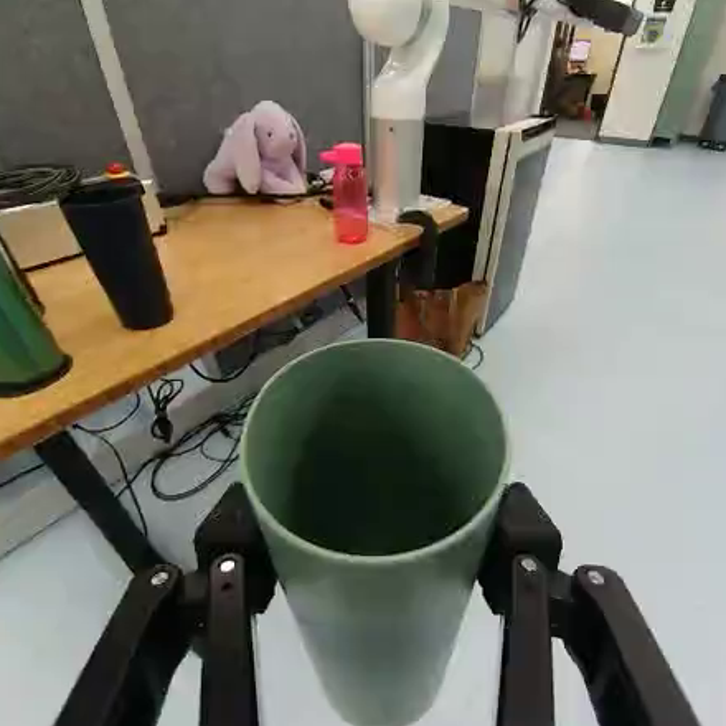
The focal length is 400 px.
[request] With respect to the picture, does the green cup head down or up to reach the purple plush toy?
[reply] Up
[request] To drag the black tumbler across to the green cup, does it go up or down in the image?
[reply] Down
[request] Is the purple plush toy more than 47 centimetres wide? (yes/no)
[reply] No
[request] The purple plush toy is fixed. To meet it, should the black tumbler go farther from the camera or closer to the camera? Reply with one of those two words.
[reply] Farther
